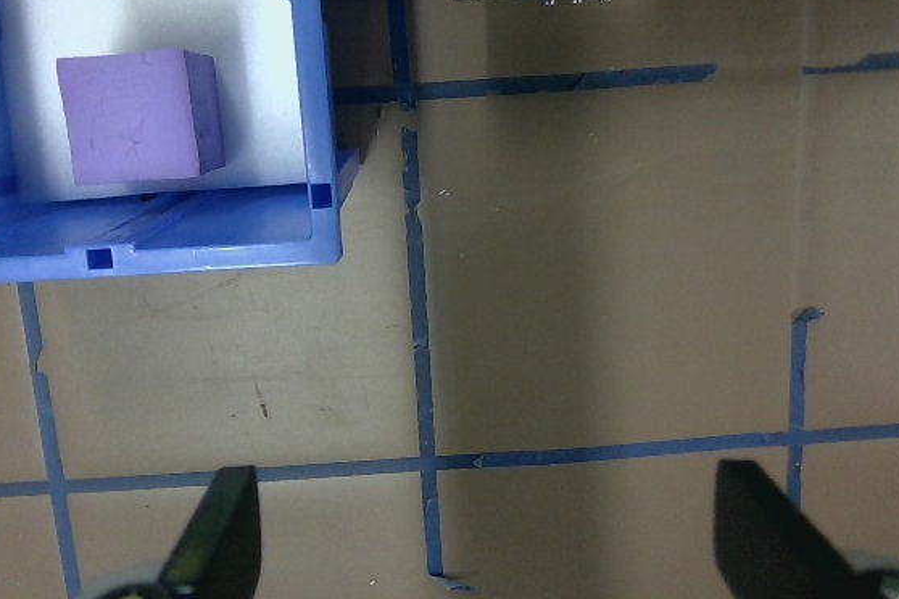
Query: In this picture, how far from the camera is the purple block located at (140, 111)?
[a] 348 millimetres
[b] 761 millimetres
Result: a
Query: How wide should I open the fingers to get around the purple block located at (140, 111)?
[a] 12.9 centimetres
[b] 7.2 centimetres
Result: b
